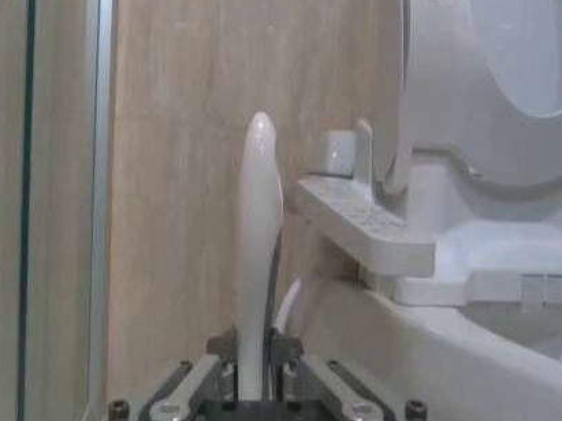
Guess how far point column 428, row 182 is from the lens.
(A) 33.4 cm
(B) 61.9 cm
B
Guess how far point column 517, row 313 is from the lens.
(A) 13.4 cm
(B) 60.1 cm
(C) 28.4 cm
B
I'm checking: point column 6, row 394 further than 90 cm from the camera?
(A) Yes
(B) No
B
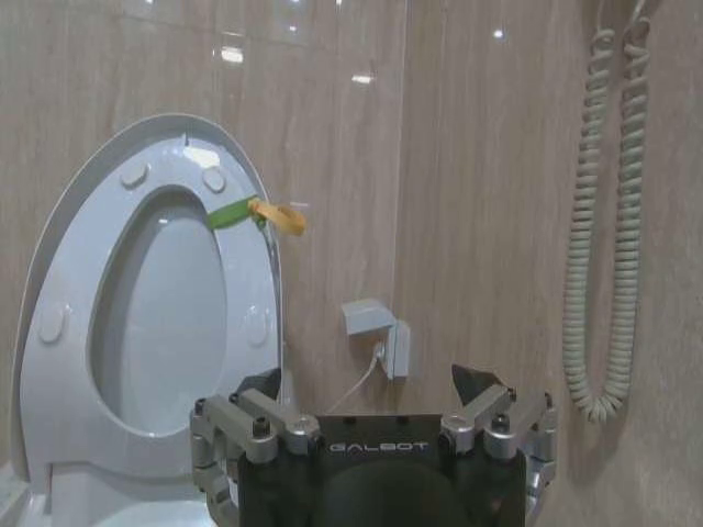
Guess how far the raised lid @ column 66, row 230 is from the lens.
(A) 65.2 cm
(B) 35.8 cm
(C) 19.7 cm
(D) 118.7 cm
A
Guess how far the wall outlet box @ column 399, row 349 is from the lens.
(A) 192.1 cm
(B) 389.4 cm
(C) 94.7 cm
C
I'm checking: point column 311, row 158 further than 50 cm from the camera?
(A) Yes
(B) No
A
